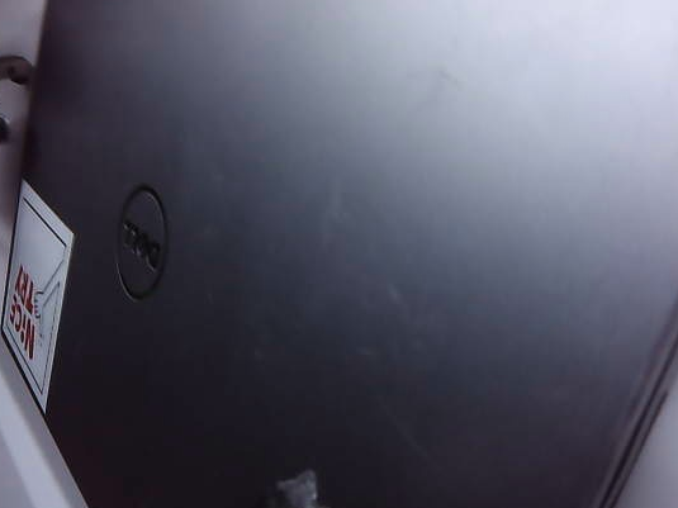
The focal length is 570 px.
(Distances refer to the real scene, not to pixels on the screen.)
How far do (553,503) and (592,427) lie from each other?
18 millimetres

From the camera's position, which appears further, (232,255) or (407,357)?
(232,255)

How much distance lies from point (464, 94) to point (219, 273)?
10.0cm

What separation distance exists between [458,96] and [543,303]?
5.0cm

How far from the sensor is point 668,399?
0.103 m

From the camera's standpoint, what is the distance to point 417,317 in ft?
0.441

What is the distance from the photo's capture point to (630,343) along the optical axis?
0.336ft

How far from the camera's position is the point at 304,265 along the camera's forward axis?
0.162 meters

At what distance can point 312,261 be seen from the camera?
16.0 cm

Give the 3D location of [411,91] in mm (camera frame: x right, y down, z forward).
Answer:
(17, -39, 139)

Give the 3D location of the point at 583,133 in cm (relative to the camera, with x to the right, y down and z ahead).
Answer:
(4.6, -2.3, 11.0)

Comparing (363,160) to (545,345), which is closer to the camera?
(545,345)

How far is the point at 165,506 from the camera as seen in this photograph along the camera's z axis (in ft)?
0.669

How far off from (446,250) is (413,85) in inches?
1.61

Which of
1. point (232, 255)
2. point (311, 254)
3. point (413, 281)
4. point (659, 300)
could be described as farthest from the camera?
point (232, 255)

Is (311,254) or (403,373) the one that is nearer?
(403,373)

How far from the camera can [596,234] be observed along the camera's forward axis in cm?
10.8

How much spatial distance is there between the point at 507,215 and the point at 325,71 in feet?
0.230

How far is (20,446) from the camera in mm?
287

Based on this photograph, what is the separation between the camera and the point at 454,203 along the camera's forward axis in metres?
0.129

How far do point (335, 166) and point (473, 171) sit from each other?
42 millimetres

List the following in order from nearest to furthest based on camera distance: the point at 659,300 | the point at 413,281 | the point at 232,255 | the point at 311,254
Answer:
the point at 659,300, the point at 413,281, the point at 311,254, the point at 232,255

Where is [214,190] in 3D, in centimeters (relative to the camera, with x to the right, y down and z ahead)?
(-4.2, -2.1, 19.4)
